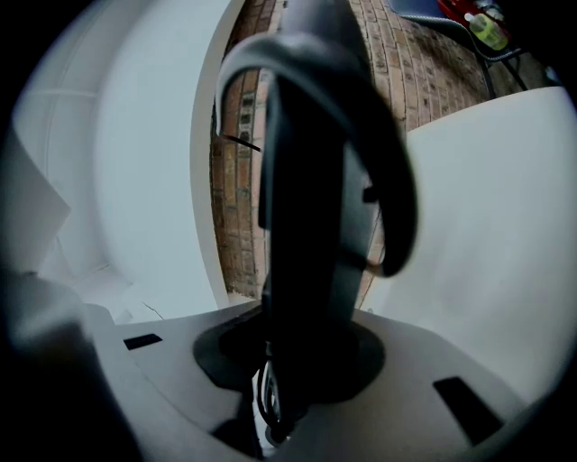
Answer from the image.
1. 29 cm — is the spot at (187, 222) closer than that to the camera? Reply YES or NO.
NO
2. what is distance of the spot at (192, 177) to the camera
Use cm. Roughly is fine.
44 cm
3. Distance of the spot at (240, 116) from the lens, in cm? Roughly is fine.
48 cm
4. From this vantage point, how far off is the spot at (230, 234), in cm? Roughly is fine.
69 cm
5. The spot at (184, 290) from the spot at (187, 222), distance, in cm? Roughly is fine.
45 cm
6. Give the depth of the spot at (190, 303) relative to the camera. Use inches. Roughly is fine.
27 in
